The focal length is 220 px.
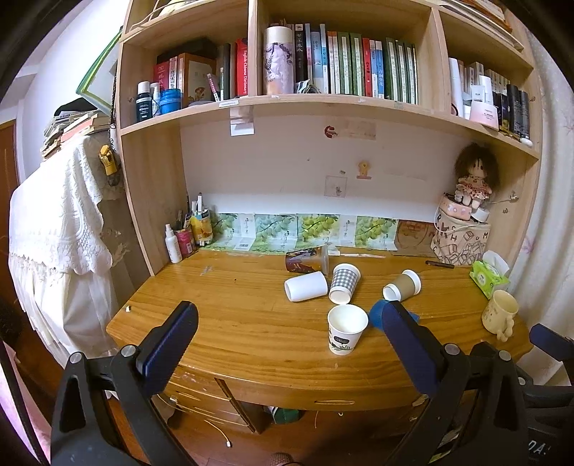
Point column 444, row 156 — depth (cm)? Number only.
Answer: 58.3
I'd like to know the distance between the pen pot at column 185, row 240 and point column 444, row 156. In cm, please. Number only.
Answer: 94.4
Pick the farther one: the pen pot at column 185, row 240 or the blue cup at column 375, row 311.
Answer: pen pot
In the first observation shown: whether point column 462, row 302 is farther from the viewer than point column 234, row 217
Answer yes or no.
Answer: No
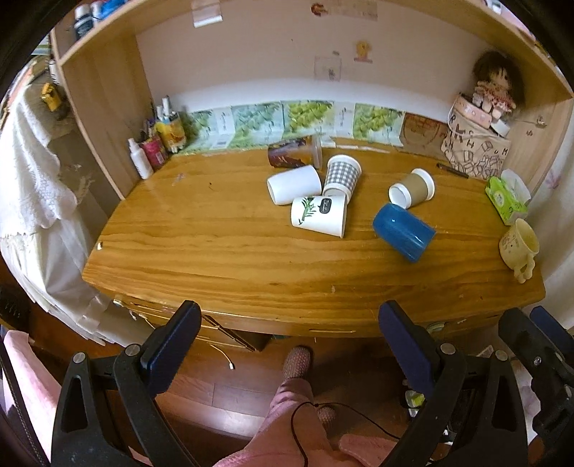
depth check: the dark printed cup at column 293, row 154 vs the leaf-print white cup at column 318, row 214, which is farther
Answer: dark printed cup
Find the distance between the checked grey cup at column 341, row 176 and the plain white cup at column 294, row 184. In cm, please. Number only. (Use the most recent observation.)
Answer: 8.7
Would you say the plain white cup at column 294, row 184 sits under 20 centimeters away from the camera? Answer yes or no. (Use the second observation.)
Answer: No
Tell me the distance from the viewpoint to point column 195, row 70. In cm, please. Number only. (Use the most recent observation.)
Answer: 45.2
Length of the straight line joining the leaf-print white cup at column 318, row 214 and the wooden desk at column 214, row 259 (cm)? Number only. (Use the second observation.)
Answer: 18.9
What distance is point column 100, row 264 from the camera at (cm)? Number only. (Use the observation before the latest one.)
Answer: 44.5
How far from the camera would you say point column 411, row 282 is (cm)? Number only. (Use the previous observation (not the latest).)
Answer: 47.2
